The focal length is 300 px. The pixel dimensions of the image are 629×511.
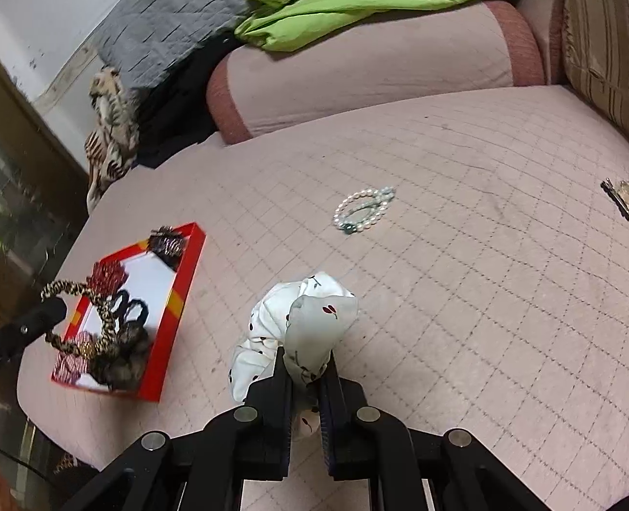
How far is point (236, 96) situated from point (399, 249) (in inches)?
21.62

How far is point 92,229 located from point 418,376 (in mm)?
924

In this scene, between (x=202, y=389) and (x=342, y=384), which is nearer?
(x=342, y=384)

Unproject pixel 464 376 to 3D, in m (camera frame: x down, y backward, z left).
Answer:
(0.091, -0.197, -0.118)

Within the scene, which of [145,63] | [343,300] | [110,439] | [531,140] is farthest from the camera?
[145,63]

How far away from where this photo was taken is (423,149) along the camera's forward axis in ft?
1.298

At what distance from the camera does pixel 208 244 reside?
0.426 metres

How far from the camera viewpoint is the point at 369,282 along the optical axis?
290mm

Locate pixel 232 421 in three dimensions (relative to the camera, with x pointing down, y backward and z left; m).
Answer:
(0.046, -0.071, 0.023)

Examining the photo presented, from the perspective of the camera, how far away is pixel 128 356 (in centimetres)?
27.1

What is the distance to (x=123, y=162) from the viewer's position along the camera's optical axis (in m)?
0.818

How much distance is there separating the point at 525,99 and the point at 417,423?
22.76 inches

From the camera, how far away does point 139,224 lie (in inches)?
22.68

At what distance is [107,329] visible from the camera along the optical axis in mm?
172

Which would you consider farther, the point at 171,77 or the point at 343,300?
the point at 171,77

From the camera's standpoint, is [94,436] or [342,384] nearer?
[342,384]

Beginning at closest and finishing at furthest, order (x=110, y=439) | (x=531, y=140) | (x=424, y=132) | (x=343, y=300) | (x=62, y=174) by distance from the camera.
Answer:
(x=343, y=300) < (x=110, y=439) < (x=531, y=140) < (x=424, y=132) < (x=62, y=174)

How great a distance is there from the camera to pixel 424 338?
0.231m

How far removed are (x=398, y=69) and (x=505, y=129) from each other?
0.868 ft

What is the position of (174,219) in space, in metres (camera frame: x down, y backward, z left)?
(-0.074, -0.527, 0.268)

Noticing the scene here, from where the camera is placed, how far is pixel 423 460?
6.0 centimetres

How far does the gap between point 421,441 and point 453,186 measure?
0.328m

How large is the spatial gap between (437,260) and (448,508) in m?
0.256
